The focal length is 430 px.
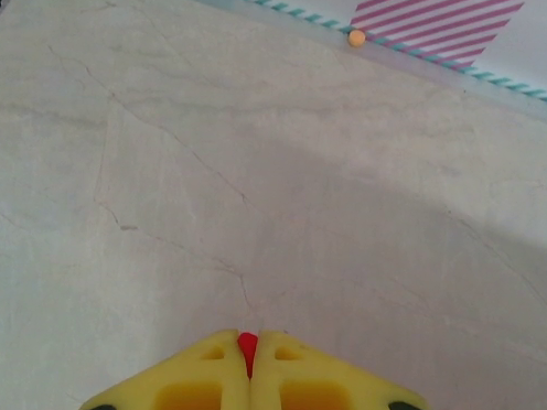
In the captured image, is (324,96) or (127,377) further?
(324,96)

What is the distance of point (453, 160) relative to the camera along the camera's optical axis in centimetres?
26.4

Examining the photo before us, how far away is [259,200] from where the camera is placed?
0.239m

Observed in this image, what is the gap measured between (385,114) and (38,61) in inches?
8.37

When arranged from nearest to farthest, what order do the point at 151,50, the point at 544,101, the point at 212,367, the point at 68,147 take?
the point at 212,367
the point at 68,147
the point at 151,50
the point at 544,101

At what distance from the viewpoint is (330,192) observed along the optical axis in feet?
0.808

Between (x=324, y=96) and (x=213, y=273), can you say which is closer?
(x=213, y=273)

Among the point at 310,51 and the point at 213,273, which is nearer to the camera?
the point at 213,273

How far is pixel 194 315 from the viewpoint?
0.703 feet

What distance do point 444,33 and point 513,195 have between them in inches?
4.39

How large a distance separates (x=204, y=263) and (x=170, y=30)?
151mm

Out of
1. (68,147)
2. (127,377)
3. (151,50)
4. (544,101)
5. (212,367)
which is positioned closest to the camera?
(212,367)

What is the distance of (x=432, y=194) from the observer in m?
0.255

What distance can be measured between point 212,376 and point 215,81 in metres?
0.216

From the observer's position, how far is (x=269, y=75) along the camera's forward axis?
0.266 m

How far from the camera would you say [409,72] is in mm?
294

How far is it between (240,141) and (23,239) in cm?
12.7

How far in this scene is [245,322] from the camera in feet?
0.712

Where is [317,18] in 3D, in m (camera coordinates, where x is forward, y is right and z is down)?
(0.296, 0.030, -0.128)

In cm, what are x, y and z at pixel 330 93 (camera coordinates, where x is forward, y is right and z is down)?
(26.8, 3.5, -6.9)

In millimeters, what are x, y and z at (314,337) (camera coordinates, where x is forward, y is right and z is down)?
(219, 20, 66)

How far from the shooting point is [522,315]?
238 millimetres
